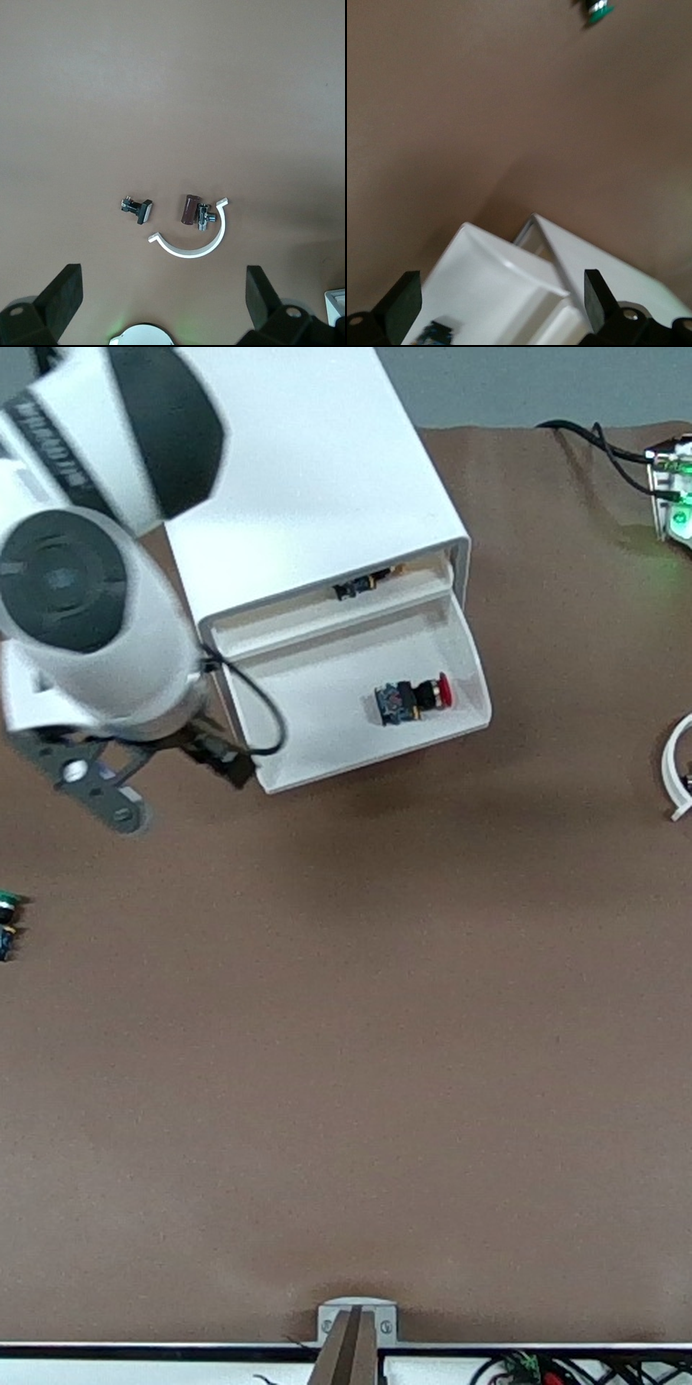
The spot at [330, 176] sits 576 mm from the camera.
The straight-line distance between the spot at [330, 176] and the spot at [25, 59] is 682 mm.
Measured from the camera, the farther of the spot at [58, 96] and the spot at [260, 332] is the spot at [58, 96].
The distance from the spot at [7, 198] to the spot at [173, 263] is 417 mm.
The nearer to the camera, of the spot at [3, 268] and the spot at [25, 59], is the spot at [25, 59].
